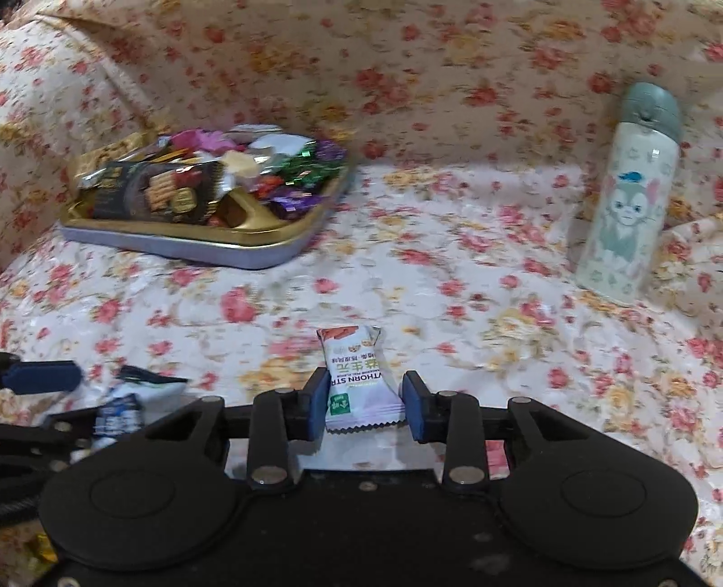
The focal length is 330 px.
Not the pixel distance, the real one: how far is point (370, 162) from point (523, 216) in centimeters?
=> 17.7
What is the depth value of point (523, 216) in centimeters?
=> 31.9
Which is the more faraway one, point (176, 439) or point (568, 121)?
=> point (568, 121)
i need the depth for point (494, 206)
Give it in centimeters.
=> 32.6
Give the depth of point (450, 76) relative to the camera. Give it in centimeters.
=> 25.4
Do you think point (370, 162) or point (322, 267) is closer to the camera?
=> point (322, 267)
